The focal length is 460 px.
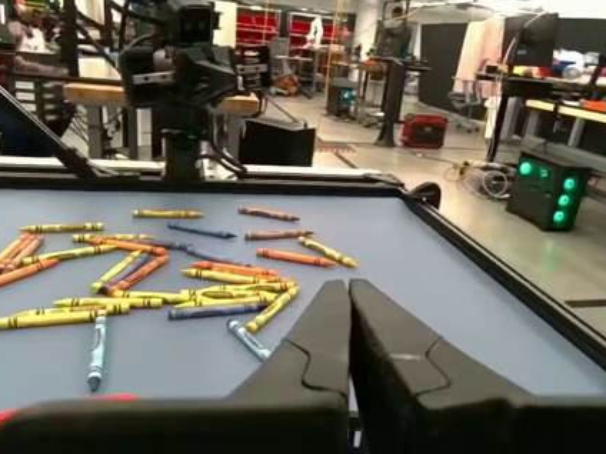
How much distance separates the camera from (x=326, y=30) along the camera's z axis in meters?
4.750

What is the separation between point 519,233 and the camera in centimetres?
307.6

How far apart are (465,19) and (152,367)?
5.067 m

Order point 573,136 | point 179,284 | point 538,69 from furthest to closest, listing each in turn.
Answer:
point 538,69 → point 573,136 → point 179,284

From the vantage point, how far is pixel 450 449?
5.0 cm

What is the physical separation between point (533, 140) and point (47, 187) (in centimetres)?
358.4

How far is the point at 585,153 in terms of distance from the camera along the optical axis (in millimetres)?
3125

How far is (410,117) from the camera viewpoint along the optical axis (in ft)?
14.943

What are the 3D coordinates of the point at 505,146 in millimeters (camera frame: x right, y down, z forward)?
(1771, -707, 4080)

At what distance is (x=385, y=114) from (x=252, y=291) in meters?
4.455

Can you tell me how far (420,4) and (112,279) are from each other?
16.149 feet

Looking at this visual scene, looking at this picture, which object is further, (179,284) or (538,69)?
(538,69)

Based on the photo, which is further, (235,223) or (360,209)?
(360,209)

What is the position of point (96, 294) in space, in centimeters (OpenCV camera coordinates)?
(-18.5, 6.1, 41.5)

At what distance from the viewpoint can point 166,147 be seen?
706 mm

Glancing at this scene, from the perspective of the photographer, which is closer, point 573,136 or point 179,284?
point 179,284

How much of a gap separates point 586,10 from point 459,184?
1879 millimetres

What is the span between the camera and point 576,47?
3.936 m

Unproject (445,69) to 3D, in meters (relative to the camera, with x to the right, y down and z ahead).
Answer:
(1.424, -1.581, 4.665)

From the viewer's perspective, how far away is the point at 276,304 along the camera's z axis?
416 millimetres

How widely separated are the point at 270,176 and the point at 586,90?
10.779ft

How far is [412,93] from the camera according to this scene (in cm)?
494.8

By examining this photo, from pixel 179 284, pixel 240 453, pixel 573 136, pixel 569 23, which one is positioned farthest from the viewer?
pixel 569 23
